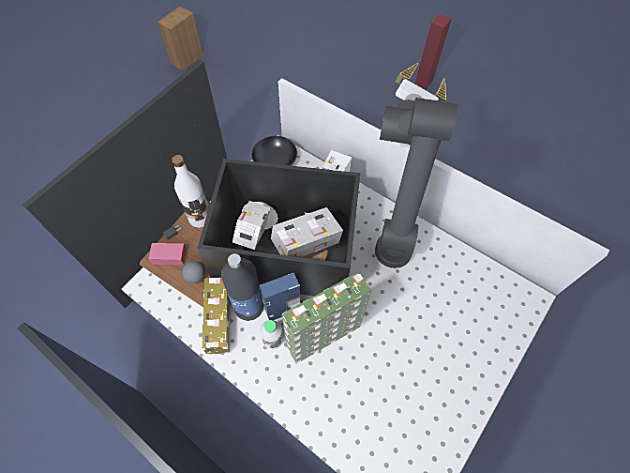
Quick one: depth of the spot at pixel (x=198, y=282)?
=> About 1.34 metres from the camera.
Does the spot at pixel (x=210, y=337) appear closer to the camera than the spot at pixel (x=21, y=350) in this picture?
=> Yes
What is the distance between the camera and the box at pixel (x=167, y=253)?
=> I'd say 1.37 metres.
